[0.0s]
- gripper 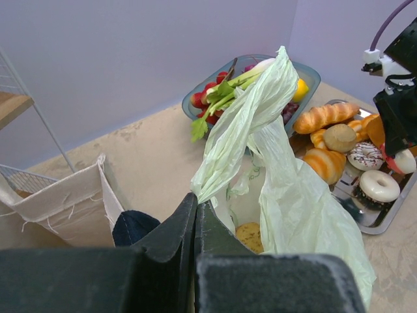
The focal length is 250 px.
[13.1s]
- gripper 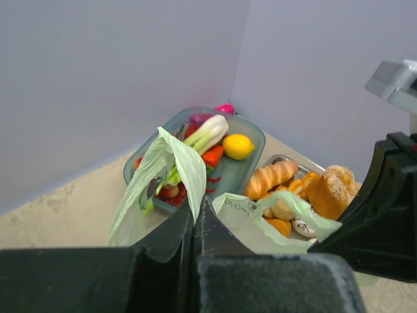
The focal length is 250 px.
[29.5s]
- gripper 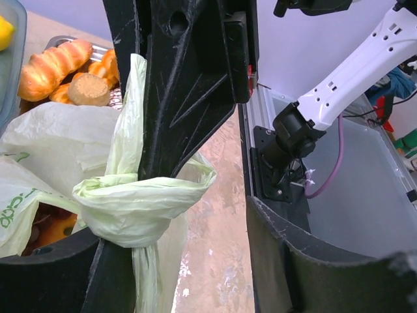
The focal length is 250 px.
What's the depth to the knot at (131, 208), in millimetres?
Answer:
80 millimeters
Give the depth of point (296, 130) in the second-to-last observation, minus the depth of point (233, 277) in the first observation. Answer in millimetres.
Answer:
763 millimeters
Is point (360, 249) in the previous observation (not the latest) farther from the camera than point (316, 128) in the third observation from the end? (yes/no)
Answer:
no
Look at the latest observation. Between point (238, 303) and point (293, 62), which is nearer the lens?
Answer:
point (238, 303)
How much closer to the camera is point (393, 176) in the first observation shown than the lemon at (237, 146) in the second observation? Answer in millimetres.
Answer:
147 millimeters
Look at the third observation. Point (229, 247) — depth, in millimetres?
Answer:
415 millimeters
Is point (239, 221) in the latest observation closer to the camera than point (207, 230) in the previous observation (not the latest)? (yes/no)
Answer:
no
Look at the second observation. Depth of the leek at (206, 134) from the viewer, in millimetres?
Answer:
605 millimeters
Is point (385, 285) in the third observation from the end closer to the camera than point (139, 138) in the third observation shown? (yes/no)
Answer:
no
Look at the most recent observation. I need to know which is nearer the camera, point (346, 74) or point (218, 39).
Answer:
point (218, 39)
